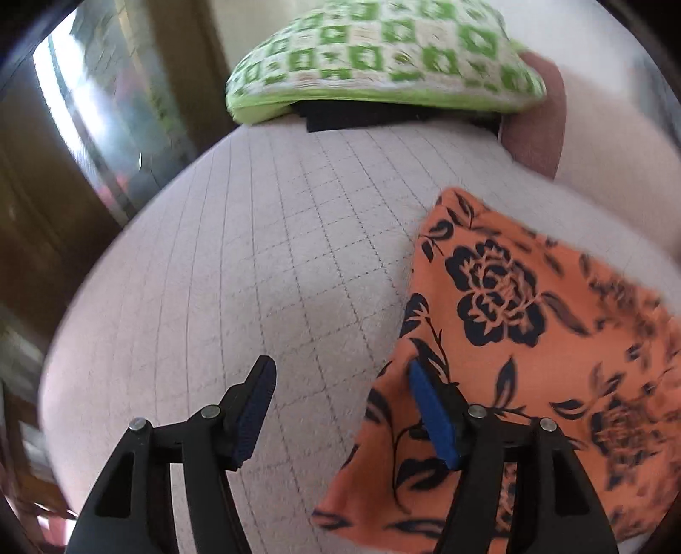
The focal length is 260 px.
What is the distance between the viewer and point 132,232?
0.325 meters

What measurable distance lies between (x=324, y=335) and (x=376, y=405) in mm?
76

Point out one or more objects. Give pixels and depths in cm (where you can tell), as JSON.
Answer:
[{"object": "quilted mattress", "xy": [256, 256], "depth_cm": 24.0}, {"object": "green checked pillow", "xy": [375, 56]}, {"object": "glazed wooden door", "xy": [85, 128]}]

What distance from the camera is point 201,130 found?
0.662 m

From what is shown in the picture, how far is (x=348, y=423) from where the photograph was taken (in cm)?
14.8

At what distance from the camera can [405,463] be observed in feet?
0.363

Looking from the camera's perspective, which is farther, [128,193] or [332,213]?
[128,193]

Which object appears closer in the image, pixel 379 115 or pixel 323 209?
pixel 323 209

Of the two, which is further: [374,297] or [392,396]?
[374,297]

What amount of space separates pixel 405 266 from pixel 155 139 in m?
0.811

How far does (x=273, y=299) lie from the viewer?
20.9 centimetres

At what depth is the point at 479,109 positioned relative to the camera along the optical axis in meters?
0.265

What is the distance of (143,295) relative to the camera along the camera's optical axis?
0.233m

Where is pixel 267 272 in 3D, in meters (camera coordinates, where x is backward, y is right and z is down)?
(-0.227, -0.064, -0.017)

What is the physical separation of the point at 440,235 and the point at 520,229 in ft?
0.273

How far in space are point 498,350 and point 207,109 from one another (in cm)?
97.8

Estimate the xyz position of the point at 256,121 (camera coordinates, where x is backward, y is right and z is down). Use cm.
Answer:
(-39.4, -15.3, -31.7)

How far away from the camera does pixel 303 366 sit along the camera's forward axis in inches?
6.83
